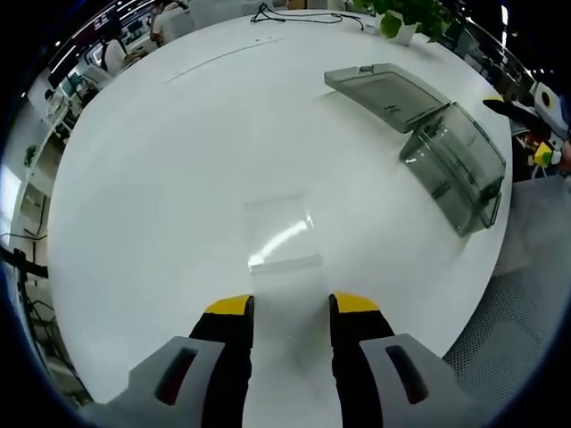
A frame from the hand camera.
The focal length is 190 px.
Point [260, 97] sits 20cm from the camera.
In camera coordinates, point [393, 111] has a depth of 15cm.
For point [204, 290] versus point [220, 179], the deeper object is point [220, 179].
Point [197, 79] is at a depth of 23cm.
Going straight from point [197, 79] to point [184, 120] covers 12cm.
